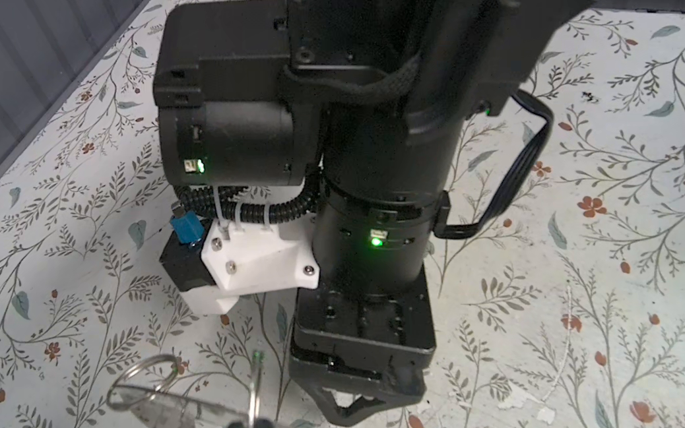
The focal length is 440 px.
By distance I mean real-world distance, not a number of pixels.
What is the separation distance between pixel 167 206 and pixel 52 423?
0.634ft

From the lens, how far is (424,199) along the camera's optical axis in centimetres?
20.0

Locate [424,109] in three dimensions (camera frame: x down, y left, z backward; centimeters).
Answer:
(-3.1, -2.4, -14.8)

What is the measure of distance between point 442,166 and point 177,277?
0.15 metres

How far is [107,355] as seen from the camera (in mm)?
331

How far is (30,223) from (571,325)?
1.559 ft

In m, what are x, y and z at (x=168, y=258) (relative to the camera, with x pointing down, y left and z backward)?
(0.024, 0.100, -0.241)

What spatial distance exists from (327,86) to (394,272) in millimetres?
101

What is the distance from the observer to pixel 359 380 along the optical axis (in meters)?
0.23

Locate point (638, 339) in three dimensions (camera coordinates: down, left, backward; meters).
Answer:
(0.075, -0.186, -0.344)

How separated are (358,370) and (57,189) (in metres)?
0.38

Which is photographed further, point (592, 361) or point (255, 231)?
point (592, 361)

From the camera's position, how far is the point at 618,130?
1.454ft

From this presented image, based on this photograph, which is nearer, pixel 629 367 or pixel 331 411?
pixel 331 411

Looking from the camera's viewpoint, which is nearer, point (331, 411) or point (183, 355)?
point (331, 411)

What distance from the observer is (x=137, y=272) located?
1.215 ft

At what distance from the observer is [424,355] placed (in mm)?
218

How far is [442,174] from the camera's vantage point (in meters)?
0.20

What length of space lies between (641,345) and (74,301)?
42.3 cm

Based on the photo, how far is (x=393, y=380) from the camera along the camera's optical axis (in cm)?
23.5

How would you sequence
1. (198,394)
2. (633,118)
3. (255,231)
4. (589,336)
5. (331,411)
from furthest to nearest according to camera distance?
(633,118) → (589,336) → (198,394) → (331,411) → (255,231)

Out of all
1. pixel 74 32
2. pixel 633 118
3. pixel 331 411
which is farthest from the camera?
pixel 74 32

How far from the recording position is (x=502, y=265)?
374 millimetres
